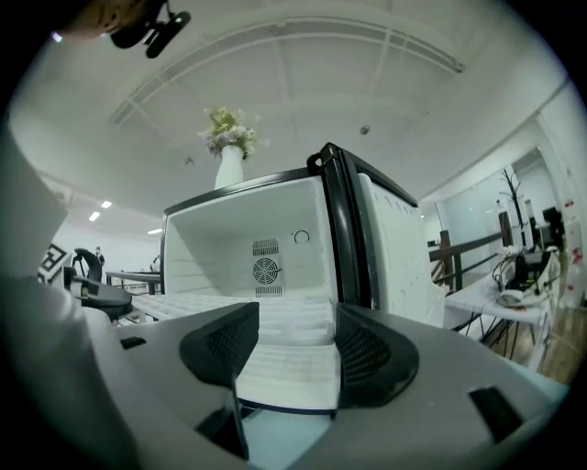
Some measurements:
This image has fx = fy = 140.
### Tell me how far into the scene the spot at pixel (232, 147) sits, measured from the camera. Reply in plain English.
The estimated depth of the spot at pixel (232, 147) from the camera is 38.3 cm.

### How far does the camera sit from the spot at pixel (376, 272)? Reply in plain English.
From the lens, the spot at pixel (376, 272) is about 14.3 cm away.

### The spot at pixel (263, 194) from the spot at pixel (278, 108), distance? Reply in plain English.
Between the spot at pixel (263, 194) and the spot at pixel (278, 108), the distance is 252.9 cm.

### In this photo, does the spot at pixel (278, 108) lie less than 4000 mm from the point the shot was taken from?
yes

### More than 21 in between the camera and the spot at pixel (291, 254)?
no

